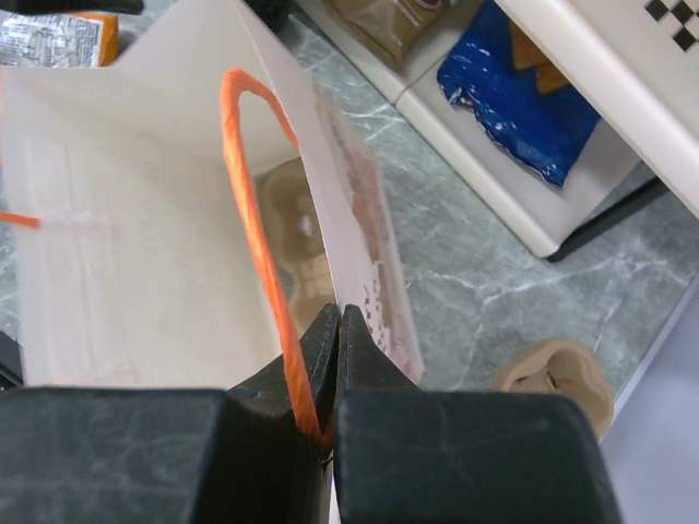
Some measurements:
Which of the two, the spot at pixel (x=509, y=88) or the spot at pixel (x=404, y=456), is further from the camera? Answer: The spot at pixel (x=509, y=88).
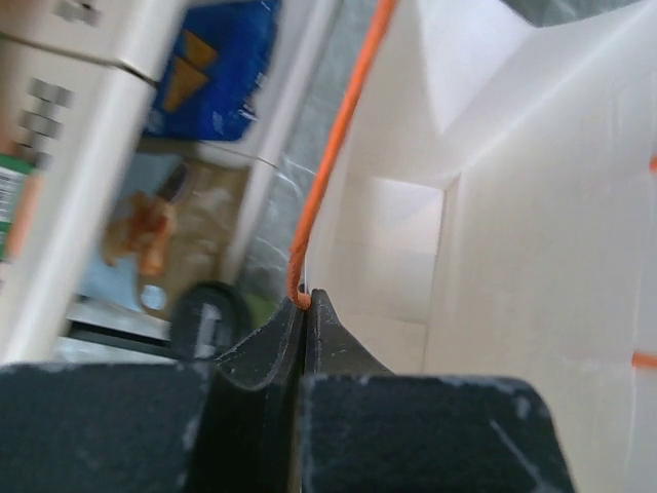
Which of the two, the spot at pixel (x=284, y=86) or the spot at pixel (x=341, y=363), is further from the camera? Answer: The spot at pixel (x=284, y=86).
